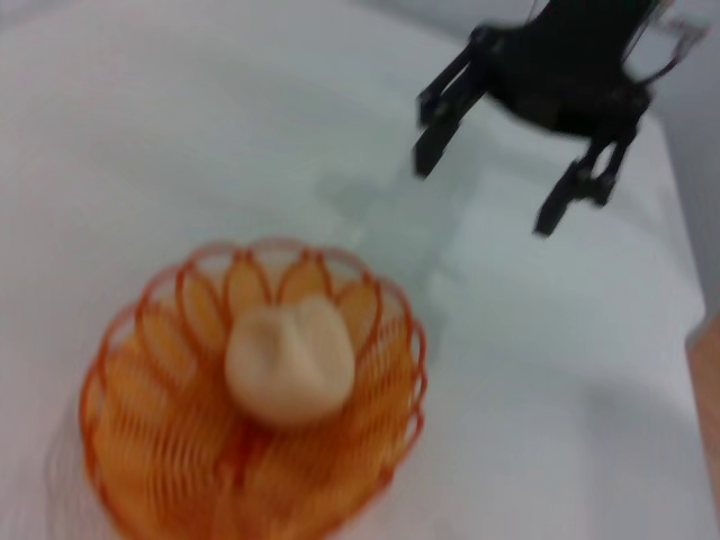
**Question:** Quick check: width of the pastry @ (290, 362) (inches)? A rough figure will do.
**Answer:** Close to 2 inches.

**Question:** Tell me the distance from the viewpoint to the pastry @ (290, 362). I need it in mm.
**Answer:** Looks like 280 millimeters.

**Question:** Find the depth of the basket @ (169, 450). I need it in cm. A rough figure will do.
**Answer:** Roughly 28 centimeters from the viewpoint.

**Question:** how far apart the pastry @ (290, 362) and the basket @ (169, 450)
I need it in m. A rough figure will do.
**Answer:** Around 0.06 meters.

